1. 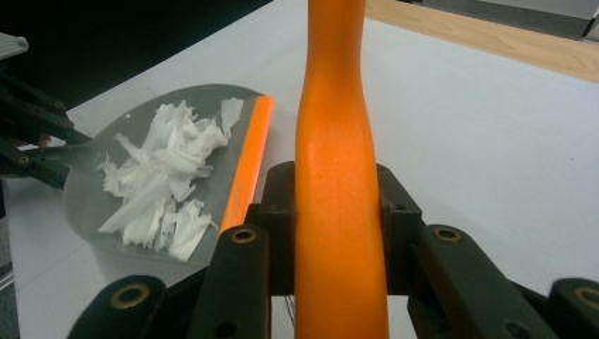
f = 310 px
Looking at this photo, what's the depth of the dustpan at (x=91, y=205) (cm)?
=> The dustpan at (x=91, y=205) sits about 24 cm away.
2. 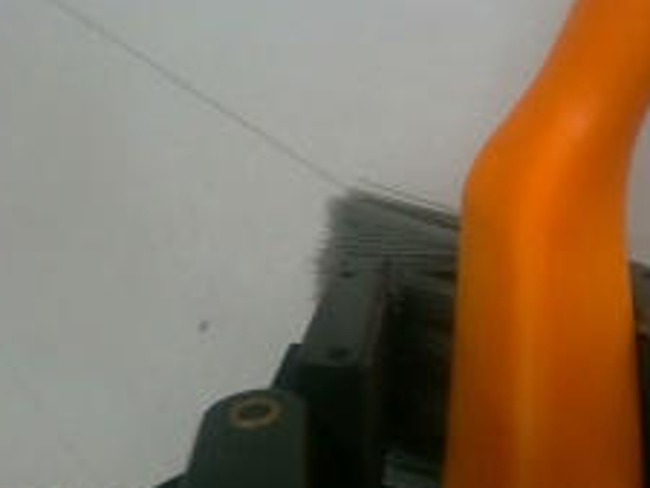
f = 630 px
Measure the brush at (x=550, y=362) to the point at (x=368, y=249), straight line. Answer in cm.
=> Straight line: 7 cm.
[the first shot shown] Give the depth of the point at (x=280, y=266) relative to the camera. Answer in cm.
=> 8 cm, roughly.
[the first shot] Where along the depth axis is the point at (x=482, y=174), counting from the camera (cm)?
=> About 24 cm from the camera.
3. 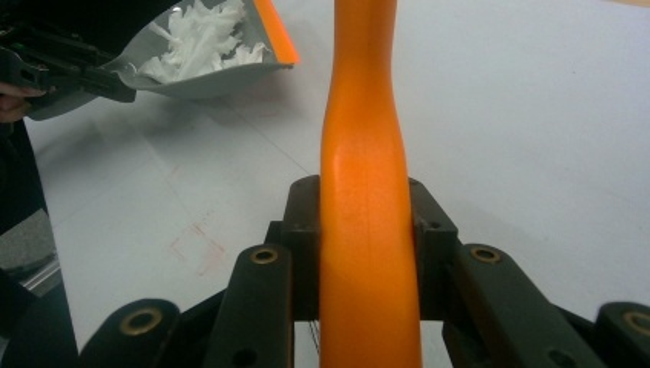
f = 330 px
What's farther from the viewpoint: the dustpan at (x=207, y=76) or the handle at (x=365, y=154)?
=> It's the dustpan.
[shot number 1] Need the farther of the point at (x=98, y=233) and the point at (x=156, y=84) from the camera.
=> The point at (x=156, y=84), I'd say.
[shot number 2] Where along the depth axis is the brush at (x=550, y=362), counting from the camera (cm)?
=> It's 7 cm away.
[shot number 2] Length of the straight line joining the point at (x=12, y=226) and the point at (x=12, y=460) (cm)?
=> It's about 7 cm.
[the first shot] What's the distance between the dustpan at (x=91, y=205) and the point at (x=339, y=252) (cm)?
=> About 24 cm, straight-line.
